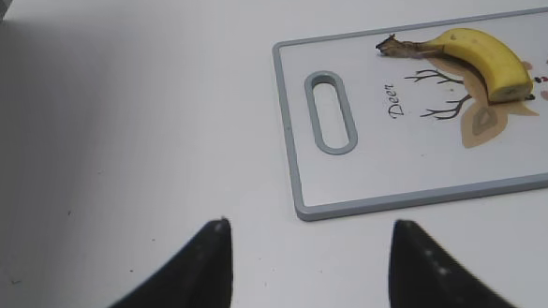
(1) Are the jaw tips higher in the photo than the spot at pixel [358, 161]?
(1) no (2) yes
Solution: 1
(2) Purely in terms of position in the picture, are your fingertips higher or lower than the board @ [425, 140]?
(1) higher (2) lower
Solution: 2
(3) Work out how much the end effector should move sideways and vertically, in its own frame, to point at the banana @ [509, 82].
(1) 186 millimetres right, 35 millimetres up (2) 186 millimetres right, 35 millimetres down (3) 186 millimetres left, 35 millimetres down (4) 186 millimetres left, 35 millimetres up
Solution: 2
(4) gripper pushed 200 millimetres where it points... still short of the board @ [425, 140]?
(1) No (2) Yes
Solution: 2
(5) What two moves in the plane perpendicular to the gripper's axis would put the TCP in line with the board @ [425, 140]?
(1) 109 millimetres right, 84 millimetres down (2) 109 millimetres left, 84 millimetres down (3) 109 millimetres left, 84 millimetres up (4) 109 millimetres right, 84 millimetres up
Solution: 1
